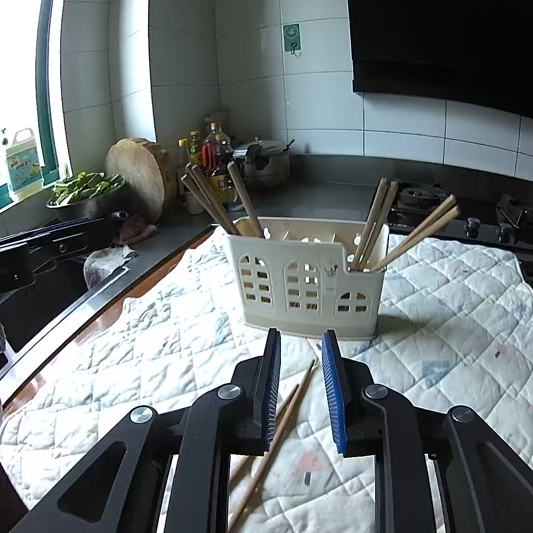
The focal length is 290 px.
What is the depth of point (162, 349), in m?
0.36
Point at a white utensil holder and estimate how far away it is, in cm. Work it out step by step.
Position in the image: (299, 286)
Edges: (234, 274), (382, 281)
Size in the image = sqrt((382 - 234)**2 + (281 - 274)**2) = 148 px
Real size ~ 18.4 cm
Distance = focal length * real size / size in the image = 290 * 18.4 / 148 = 36.1 cm
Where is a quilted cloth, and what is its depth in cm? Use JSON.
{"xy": [462, 335], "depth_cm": 35.4}
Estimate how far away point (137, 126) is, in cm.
84.8
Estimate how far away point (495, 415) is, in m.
0.23
